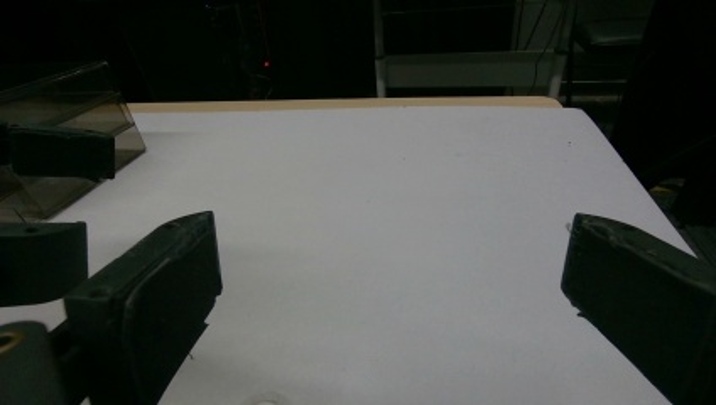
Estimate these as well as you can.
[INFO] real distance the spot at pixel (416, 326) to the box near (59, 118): 36 centimeters
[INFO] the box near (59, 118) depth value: 33 centimeters
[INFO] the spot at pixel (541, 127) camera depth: 38 centimeters
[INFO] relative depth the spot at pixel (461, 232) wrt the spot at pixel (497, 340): 7 centimeters
